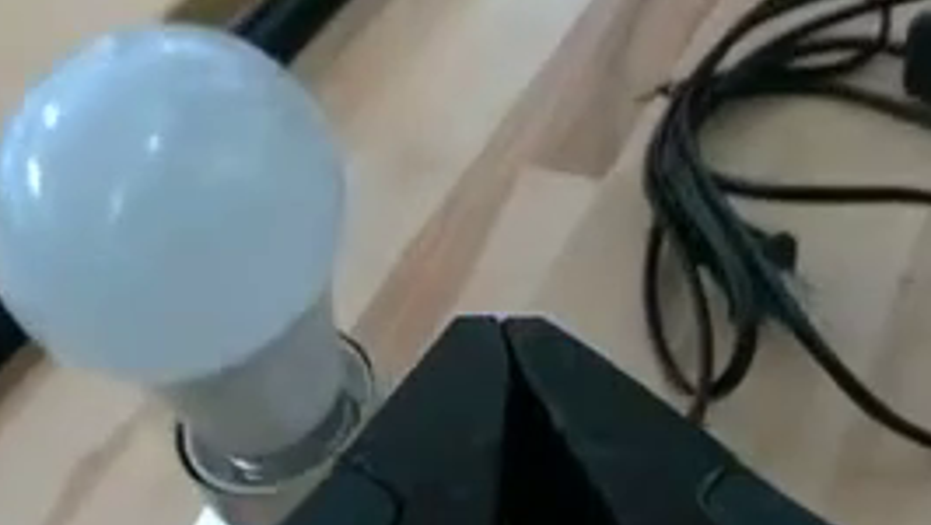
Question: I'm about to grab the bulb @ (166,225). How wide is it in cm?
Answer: 6.1

